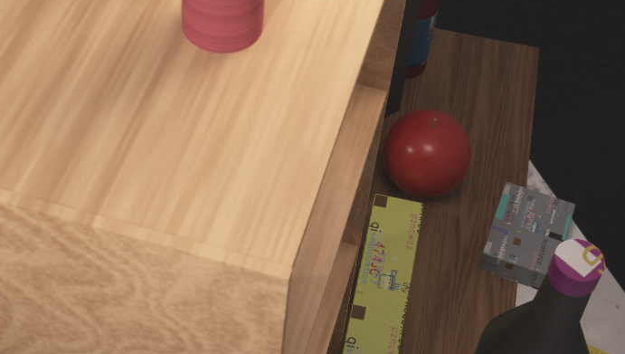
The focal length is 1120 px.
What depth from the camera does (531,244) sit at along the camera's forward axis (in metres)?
1.00

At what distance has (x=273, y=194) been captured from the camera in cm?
41.8

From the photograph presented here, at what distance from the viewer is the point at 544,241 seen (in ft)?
3.30

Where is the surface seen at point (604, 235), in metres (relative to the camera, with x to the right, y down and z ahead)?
(0.564, 0.113, 2.161)

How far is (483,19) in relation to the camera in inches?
99.01

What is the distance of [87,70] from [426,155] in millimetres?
589

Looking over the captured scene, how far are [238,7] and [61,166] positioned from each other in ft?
0.31

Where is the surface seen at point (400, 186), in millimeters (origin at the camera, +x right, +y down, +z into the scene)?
(81, 8, 1036)

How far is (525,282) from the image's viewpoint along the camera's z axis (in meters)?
1.00

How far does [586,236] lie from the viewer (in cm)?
215.6

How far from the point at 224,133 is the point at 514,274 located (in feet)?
2.02

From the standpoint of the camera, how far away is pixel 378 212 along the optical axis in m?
1.00

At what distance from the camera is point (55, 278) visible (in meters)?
0.44

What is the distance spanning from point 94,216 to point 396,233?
604 millimetres

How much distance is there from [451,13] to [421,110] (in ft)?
5.02

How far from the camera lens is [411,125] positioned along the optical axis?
40.16 inches

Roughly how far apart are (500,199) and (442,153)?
0.247 ft

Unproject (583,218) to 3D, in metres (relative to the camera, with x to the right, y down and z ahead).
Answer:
(0.529, 0.081, 2.183)
